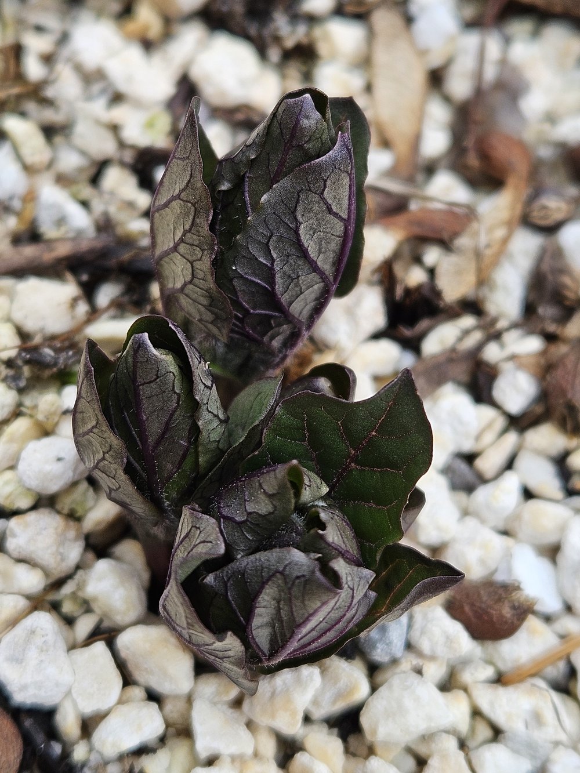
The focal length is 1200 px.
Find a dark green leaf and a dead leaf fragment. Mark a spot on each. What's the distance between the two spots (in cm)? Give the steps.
Dark green leaf: pixel (188, 241), depth ~ 13.1 cm
Dead leaf fragment: pixel (489, 220), depth ~ 18.3 cm
Offset in the image plane ~ 4.3 cm
Depth offset = 18.3 - 13.1 = 5.2 cm
Straight-line distance = sqrt(offset in the image plane**2 + depth offset**2) = sqrt(4.3**2 + 5.2**2) = 6.7 cm
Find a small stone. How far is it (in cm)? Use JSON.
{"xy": [234, 74], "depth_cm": 18.2}
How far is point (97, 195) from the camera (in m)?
0.17
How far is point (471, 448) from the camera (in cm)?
16.5
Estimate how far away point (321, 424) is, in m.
0.13
